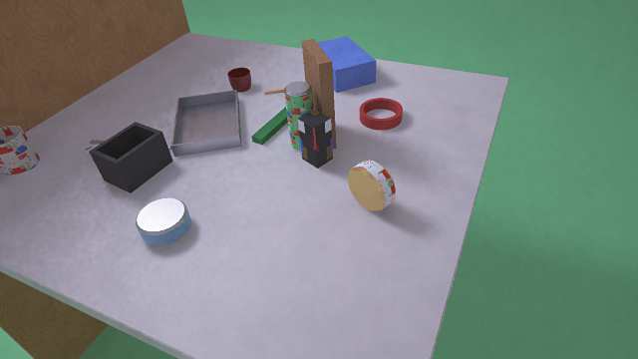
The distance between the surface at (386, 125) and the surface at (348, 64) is 0.212 metres.
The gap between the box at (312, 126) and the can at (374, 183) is 0.096 metres.
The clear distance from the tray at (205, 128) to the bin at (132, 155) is 0.012 metres.
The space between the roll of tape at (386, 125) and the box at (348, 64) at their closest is 0.100 metres.
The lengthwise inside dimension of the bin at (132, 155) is 0.092 metres.
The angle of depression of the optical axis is 41 degrees.
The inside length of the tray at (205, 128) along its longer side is 0.191 metres.
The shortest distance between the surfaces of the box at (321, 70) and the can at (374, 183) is 0.130 metres.
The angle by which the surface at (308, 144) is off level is 90 degrees.
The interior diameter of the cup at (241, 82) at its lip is 0.053 metres.
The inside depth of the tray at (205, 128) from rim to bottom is 0.024 metres.
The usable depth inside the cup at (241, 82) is 0.036 metres.
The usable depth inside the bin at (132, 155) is 0.064 metres.
